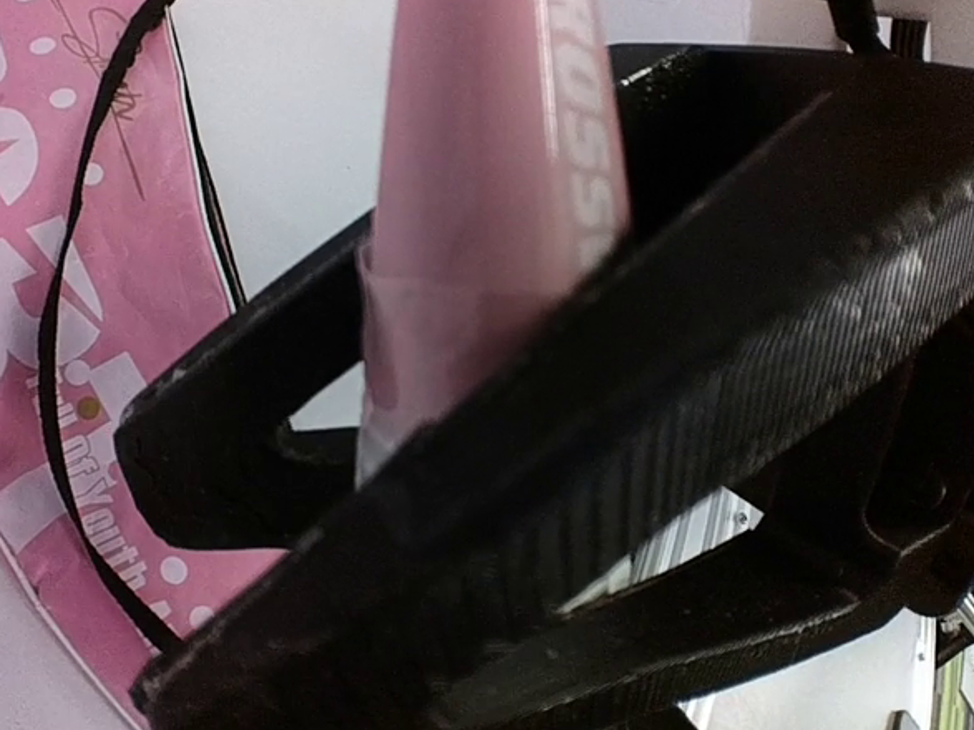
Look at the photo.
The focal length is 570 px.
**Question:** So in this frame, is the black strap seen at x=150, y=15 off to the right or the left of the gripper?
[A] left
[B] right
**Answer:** [A]

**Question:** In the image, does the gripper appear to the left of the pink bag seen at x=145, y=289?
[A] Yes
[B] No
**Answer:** [B]

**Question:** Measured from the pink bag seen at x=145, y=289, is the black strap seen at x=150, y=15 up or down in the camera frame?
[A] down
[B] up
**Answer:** [B]

